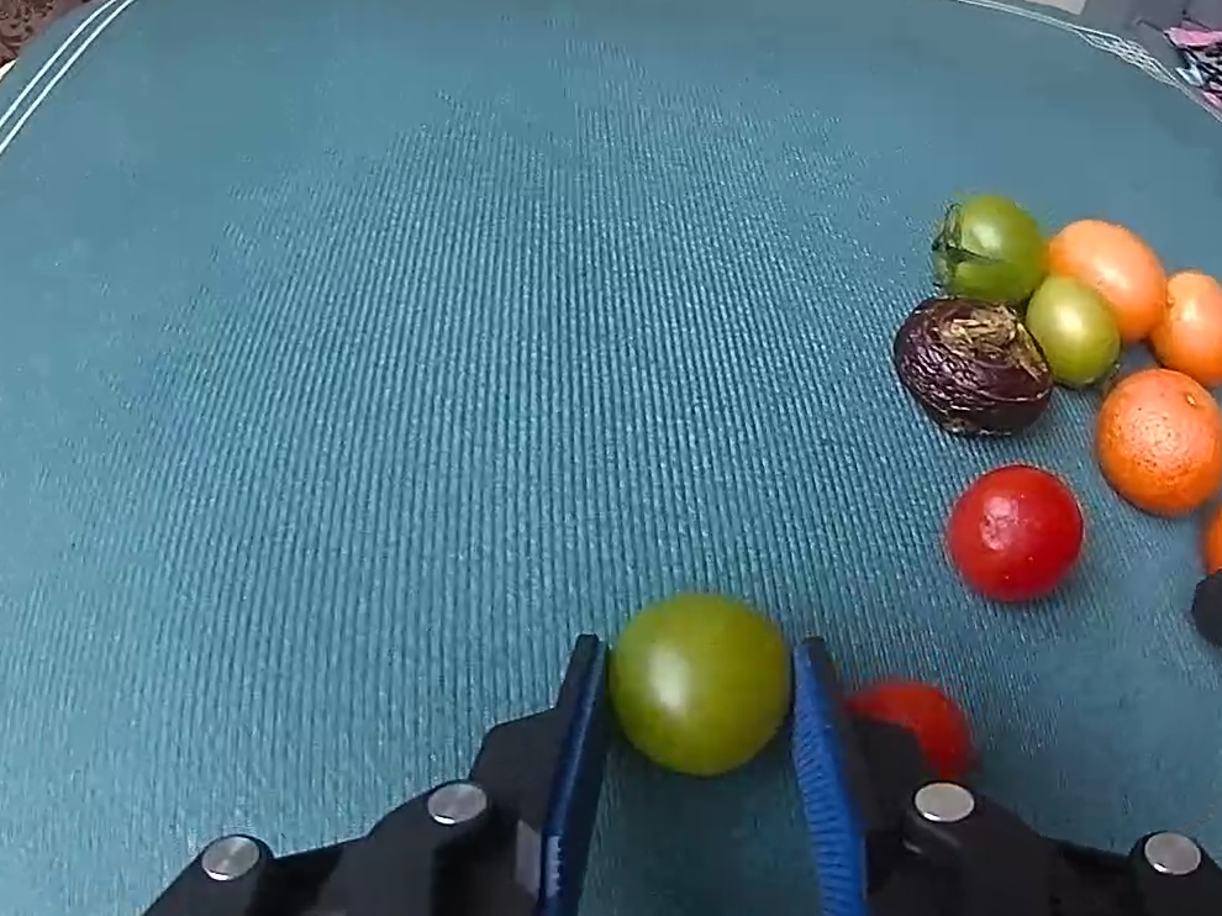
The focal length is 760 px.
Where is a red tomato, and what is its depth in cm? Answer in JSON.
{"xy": [1014, 535], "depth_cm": 14.2}
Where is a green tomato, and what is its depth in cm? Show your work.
Location: (699, 674)
Opposite edges: (618, 636), (778, 728)
Size in pixels = √((778 − 618)² + (728 − 636)²) = 185 px
Physical size ≈ 2.8 cm
Depth = focal length × physical size / size in pixels = 760 × 2.8 / 185 = 11.5 cm
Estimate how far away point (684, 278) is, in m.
0.195
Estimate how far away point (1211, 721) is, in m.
0.147
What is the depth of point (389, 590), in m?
0.131
